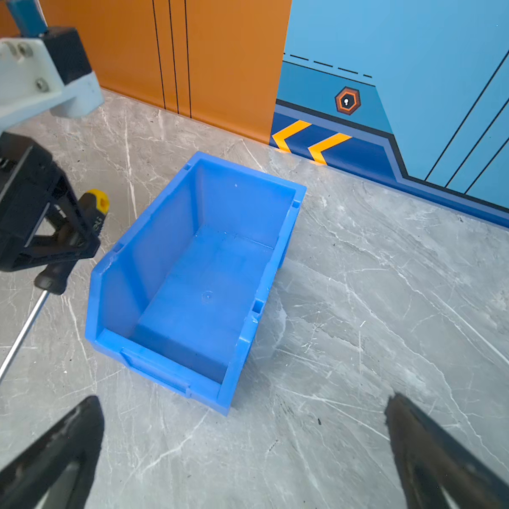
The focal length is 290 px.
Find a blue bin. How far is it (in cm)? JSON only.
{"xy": [182, 281], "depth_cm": 38.0}
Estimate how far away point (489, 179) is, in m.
0.503
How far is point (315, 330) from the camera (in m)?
0.356
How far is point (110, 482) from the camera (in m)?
0.251
